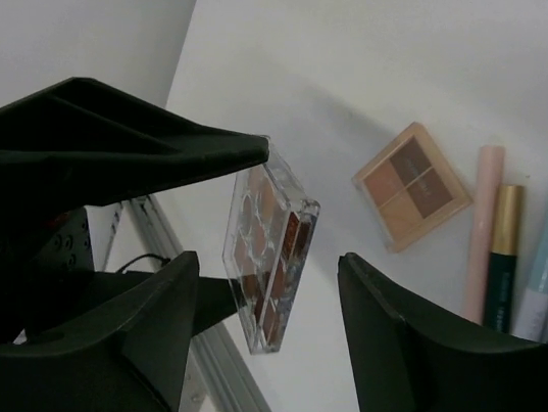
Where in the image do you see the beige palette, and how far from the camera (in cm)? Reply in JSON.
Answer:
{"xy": [411, 186], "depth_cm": 27.7}

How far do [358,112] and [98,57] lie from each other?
501 millimetres

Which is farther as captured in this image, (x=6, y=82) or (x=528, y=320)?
(x=6, y=82)

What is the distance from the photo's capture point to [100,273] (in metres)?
0.200

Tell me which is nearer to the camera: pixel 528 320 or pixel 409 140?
pixel 528 320

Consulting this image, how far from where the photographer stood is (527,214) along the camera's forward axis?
22.3 cm

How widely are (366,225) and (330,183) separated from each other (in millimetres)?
53

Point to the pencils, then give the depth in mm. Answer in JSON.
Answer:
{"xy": [498, 247], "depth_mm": 226}

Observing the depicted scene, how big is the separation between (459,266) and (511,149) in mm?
77

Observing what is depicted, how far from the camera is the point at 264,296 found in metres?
0.162

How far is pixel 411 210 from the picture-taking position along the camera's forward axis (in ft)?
0.908

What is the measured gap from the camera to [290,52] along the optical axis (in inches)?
15.49

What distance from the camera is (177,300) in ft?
0.375

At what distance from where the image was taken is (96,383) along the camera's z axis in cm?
6.4

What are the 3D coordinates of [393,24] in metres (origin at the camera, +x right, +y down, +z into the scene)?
(0.090, -0.137, 0.299)

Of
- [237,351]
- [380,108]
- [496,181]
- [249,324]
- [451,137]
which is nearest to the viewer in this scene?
[249,324]

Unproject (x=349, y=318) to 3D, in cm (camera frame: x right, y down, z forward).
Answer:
(2.4, 3.6, 13.0)

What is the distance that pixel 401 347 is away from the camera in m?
0.079

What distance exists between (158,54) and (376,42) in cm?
48.0
